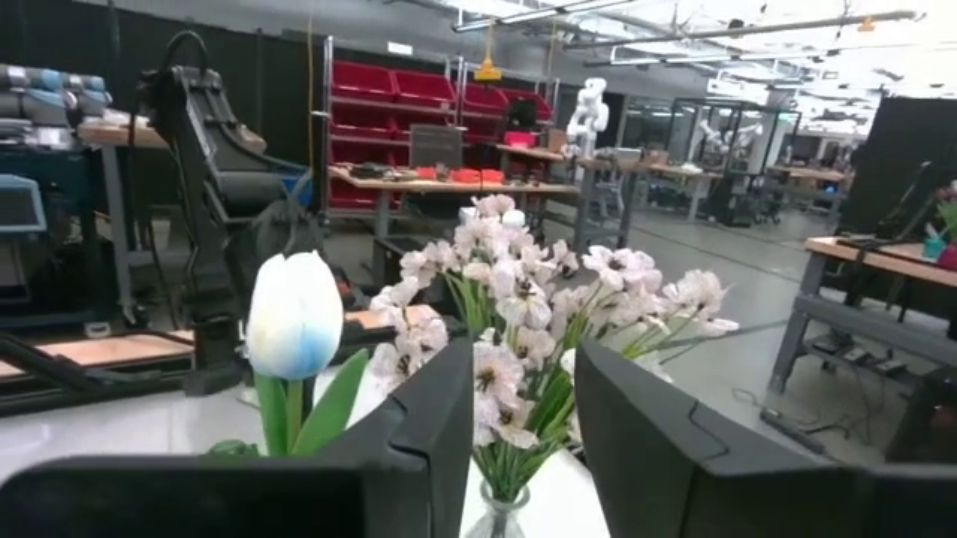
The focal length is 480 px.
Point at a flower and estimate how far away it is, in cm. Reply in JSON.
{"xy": [293, 328], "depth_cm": 16.5}
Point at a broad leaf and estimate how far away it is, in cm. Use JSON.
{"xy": [326, 420], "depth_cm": 16.3}
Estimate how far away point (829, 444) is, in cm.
216.2
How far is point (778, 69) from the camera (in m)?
5.293
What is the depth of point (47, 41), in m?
3.103
